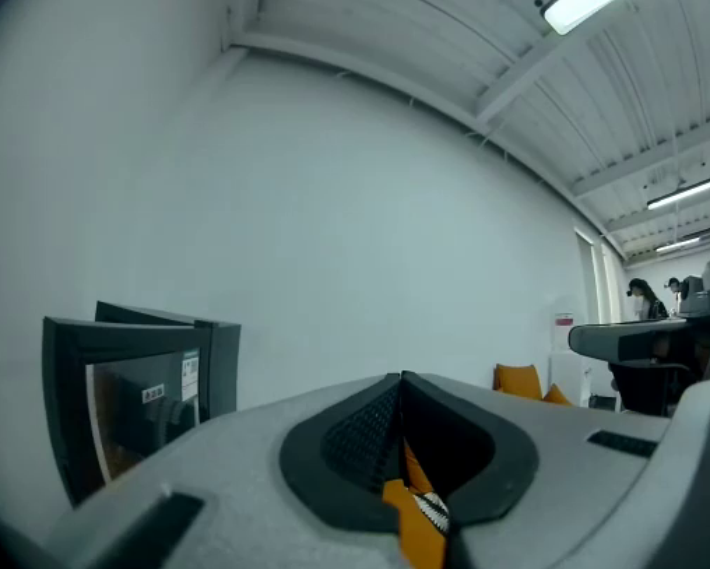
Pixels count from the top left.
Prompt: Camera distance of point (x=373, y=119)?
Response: About 45.7 inches

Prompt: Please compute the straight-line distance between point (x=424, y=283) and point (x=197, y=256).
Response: About 43.0 inches

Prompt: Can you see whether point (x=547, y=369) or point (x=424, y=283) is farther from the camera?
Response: Point (x=547, y=369)

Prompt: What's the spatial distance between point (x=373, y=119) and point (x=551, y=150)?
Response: About 79.7 inches

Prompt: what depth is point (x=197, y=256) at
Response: About 32.1 inches

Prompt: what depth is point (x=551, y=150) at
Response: About 55.4 inches

